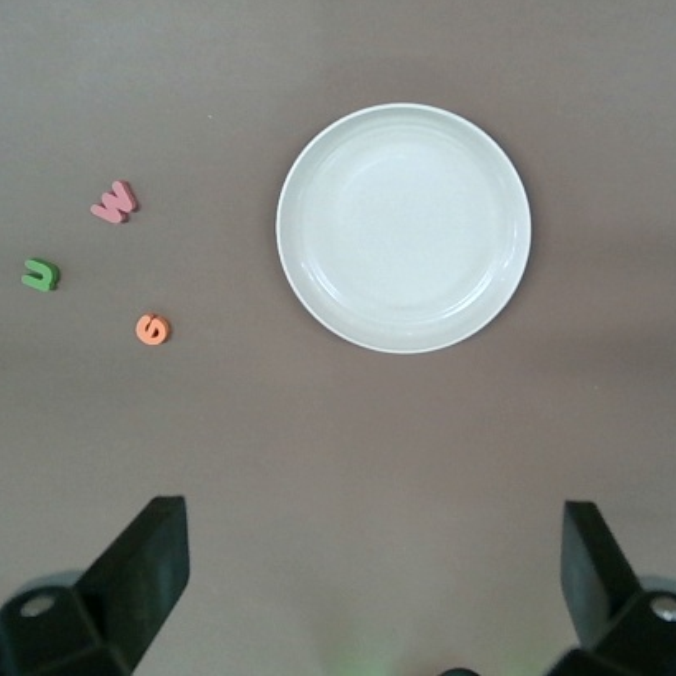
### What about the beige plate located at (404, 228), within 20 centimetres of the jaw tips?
No

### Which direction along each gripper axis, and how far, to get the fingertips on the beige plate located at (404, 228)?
0.1 centimetres to the left, 6.2 centimetres up, 36.4 centimetres forward

